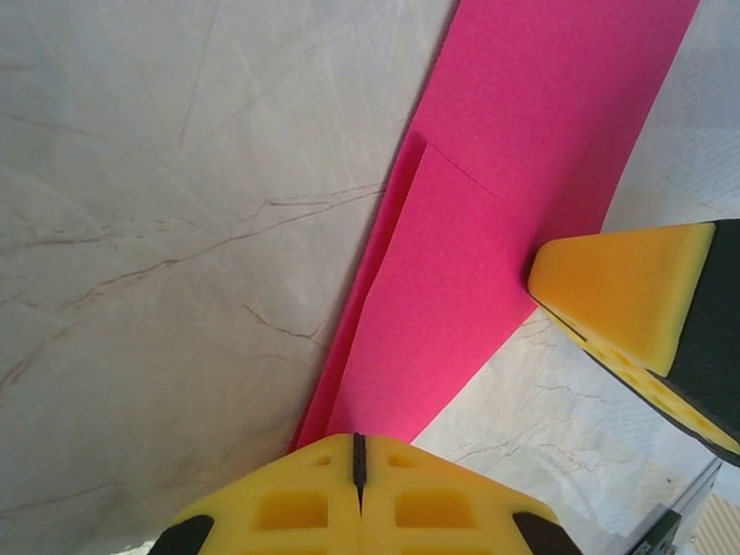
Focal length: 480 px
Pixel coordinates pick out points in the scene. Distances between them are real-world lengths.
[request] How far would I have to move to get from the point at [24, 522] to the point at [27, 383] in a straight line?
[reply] 2.2 cm
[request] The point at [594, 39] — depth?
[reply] About 12.1 cm.
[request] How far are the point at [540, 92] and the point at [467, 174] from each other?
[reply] approx 3.0 cm
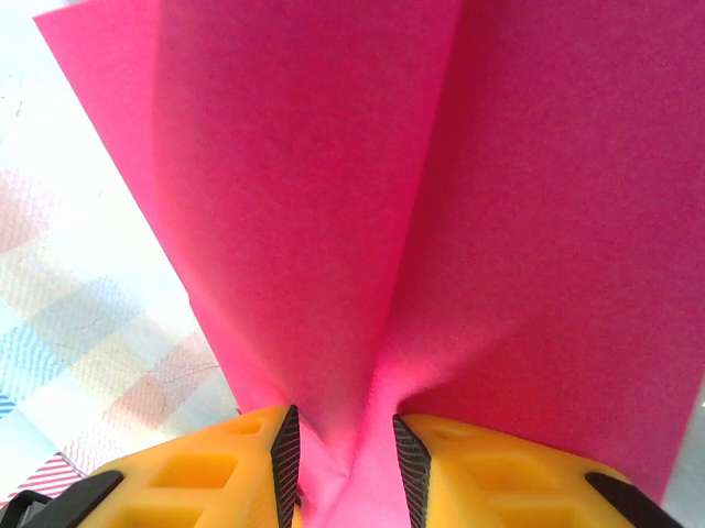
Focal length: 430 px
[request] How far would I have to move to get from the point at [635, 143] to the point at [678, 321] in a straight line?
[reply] 2.4 cm
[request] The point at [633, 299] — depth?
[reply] About 5.4 cm.
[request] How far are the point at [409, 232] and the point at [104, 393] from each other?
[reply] approx 22.5 cm
